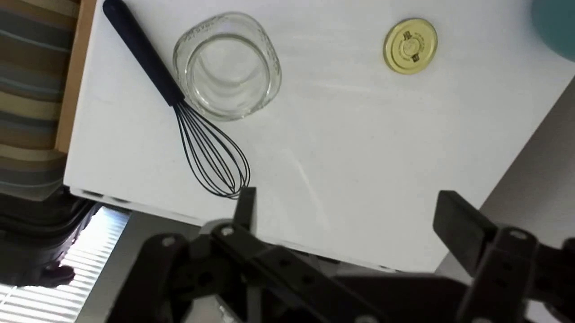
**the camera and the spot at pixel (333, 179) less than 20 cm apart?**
No

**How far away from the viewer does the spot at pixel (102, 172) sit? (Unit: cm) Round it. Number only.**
42

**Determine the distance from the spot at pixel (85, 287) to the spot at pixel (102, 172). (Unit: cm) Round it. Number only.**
56

